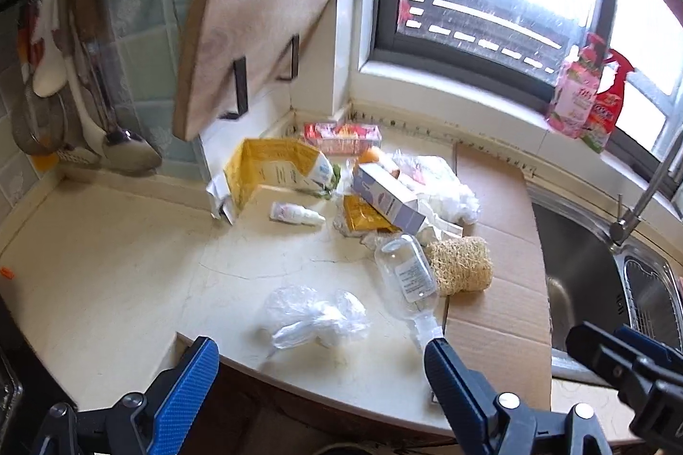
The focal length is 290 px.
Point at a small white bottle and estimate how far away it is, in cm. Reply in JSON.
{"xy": [297, 215], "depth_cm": 38.8}
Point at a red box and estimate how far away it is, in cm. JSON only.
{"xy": [341, 138], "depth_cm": 48.8}
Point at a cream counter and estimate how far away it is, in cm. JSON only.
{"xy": [115, 267], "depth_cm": 35.3}
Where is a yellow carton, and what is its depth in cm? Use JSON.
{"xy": [263, 167], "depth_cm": 41.2}
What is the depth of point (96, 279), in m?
0.339
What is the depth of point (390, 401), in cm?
26.1
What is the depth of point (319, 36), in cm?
41.2
